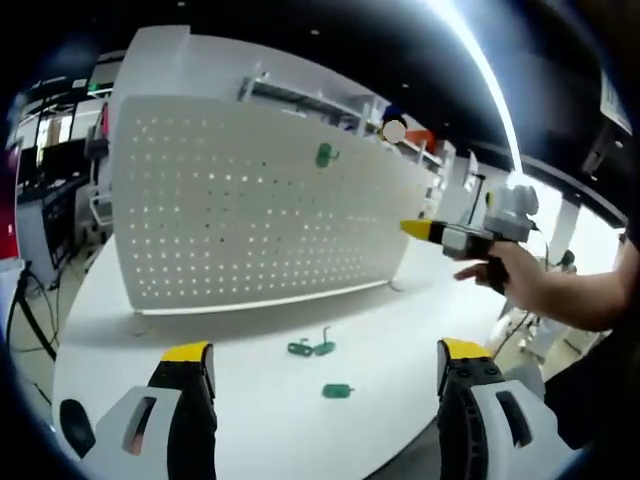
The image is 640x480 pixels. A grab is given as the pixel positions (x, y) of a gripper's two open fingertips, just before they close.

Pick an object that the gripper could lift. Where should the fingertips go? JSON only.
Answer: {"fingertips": [[297, 339], [302, 364]]}

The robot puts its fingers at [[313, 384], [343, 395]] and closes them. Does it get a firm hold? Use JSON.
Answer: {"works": false, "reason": "finger_hits_object"}

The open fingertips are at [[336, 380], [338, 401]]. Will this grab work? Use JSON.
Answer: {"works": true}

